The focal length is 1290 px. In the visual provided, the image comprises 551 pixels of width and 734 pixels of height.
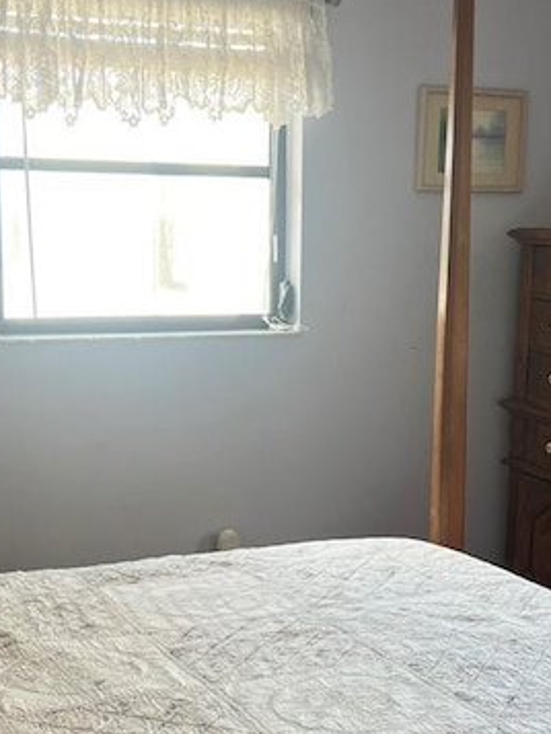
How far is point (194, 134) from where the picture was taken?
390cm

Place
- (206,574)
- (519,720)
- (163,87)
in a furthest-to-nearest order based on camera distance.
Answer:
(163,87)
(206,574)
(519,720)

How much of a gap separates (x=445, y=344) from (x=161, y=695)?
4.15ft

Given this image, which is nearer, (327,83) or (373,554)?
(373,554)

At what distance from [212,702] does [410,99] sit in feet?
8.11

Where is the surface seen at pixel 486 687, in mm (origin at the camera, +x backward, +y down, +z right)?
(-2099, 530, 348)

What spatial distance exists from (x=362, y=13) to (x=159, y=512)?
163 centimetres

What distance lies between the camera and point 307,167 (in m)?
3.94

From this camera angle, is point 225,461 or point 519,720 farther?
point 225,461

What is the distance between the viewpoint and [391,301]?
161 inches

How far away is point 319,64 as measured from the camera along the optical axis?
3847 millimetres

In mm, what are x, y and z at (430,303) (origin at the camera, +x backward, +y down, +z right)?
(-4144, -201, 497)

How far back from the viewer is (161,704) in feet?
6.64

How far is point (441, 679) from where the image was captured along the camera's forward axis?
2142 millimetres

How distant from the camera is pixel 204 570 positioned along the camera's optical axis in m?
2.80

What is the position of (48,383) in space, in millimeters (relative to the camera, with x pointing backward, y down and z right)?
(-3686, 49, -650)

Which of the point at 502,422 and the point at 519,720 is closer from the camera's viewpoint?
the point at 519,720

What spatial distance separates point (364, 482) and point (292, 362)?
18.2 inches

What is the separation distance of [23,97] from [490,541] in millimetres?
2070

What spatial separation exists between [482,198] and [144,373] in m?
1.25

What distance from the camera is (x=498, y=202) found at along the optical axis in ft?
13.8

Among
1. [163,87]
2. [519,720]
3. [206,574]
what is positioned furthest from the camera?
[163,87]

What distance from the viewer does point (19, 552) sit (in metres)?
3.69
